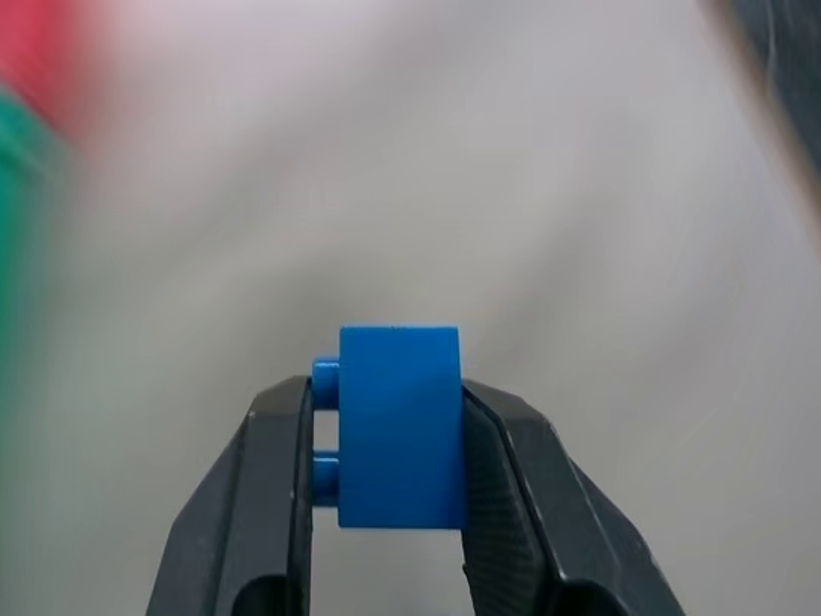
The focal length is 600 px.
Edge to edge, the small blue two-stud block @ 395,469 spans 2 centimetres.
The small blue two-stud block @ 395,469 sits 9 centimetres from the camera.
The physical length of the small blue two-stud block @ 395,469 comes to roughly 3 centimetres.
